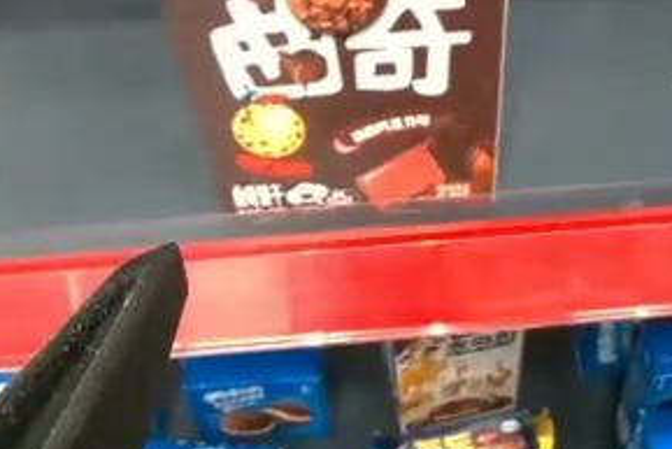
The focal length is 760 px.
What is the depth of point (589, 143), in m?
0.277
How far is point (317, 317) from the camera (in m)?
0.267
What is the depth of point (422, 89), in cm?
22.2
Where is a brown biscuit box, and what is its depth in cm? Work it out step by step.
Position in the image: (340, 38)
Edges: (177, 50), (503, 50)
Span in pixels = 503 − 177 = 326 px
True span ≈ 9.0 cm
Depth = focal length × true span ÷ span in pixels = 760 × 9.0 ÷ 326 = 21.0 cm
